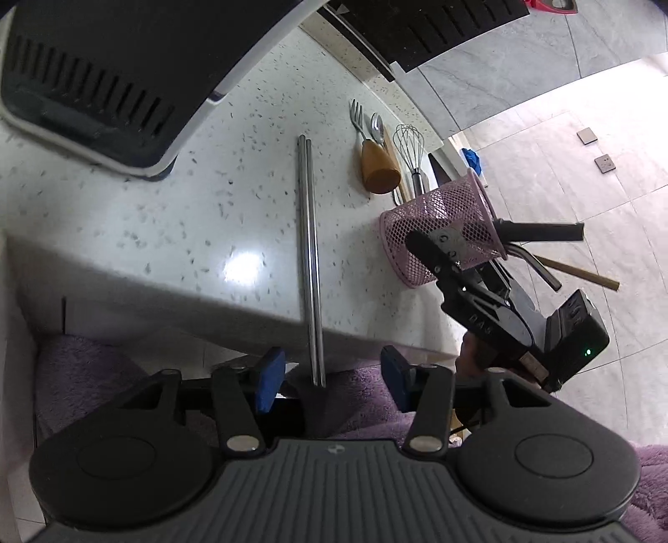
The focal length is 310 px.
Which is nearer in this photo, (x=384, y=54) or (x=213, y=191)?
(x=213, y=191)

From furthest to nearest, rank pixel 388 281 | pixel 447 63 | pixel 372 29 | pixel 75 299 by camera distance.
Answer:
pixel 447 63
pixel 372 29
pixel 388 281
pixel 75 299

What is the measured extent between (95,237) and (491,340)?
0.836 ft

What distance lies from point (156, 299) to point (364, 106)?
373mm

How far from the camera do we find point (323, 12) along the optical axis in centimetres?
27.6

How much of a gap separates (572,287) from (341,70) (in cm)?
116.3

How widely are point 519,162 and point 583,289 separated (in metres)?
0.68

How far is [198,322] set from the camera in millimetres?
138

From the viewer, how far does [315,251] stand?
189mm

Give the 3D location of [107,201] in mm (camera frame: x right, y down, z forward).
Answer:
(-90, -31, 97)

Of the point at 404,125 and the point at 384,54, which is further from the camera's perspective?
the point at 404,125

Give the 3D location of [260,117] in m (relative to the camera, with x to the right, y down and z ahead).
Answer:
(-0.051, -0.111, 0.190)

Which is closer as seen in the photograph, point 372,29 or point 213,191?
point 213,191

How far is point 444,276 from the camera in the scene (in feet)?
0.75

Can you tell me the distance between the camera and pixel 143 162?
8.9cm

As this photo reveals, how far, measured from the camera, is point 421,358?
11.43 inches

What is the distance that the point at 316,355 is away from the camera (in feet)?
0.54

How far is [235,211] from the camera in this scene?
0.15m

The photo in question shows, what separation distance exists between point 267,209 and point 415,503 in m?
0.16

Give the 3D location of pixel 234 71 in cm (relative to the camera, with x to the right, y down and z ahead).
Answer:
(-2.6, -5.4, 6.5)

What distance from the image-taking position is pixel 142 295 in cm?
11.0

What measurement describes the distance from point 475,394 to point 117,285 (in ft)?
0.44

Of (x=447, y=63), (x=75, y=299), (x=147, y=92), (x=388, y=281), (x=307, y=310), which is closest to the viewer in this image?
(x=147, y=92)
